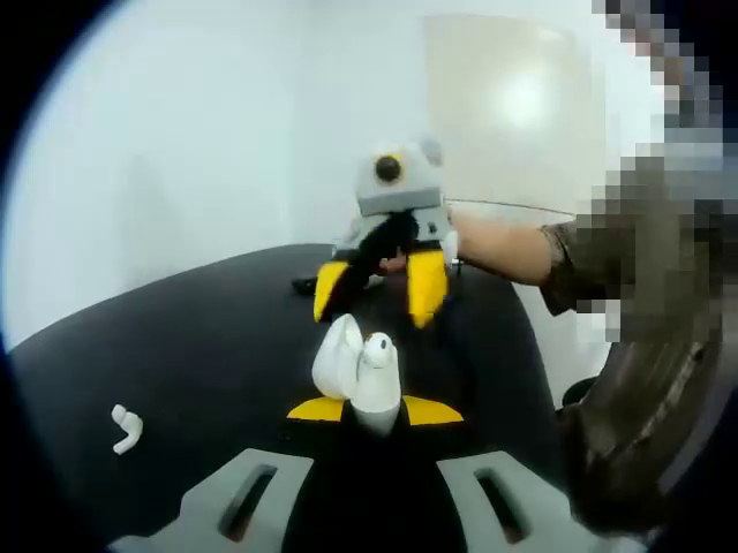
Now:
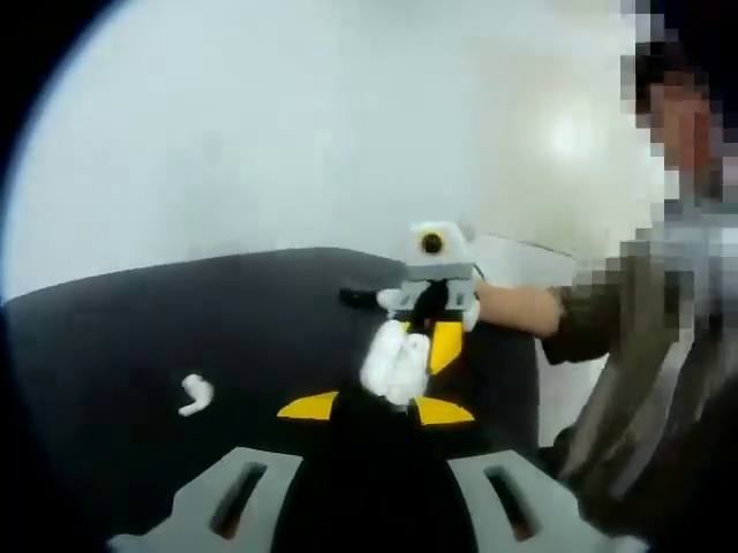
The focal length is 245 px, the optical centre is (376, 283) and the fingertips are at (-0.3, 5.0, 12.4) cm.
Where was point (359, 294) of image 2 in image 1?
[311, 281]
